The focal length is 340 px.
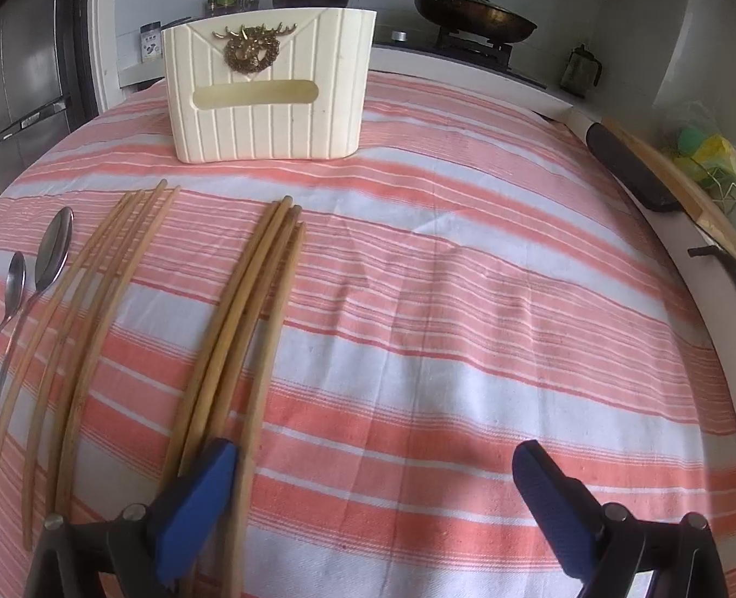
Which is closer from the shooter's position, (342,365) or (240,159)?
(342,365)

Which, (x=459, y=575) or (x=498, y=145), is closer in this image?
(x=459, y=575)

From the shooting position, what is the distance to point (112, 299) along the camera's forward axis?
138mm

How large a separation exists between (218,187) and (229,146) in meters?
0.047

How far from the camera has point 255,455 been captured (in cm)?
10.6

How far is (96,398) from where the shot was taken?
0.106 metres

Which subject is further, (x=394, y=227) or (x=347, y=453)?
(x=394, y=227)

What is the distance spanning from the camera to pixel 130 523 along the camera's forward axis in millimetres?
52

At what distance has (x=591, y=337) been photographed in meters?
0.161

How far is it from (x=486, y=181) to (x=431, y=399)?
0.201 m

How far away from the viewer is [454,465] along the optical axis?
0.109m

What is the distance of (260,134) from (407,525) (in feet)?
0.862

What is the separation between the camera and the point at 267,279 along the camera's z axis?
158mm

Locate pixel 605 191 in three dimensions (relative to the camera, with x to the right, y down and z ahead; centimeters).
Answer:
(29.4, -14.7, 32.8)

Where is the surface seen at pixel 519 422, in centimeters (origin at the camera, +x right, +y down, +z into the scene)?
(6.4, 5.0, 12.3)

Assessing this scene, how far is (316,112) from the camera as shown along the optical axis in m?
0.217

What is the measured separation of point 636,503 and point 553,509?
0.088 m

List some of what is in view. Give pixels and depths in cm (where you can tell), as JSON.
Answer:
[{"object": "cream utensil holder", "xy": [268, 86], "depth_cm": 19.7}, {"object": "cutting board", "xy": [669, 179]}, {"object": "pan", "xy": [474, 19]}]
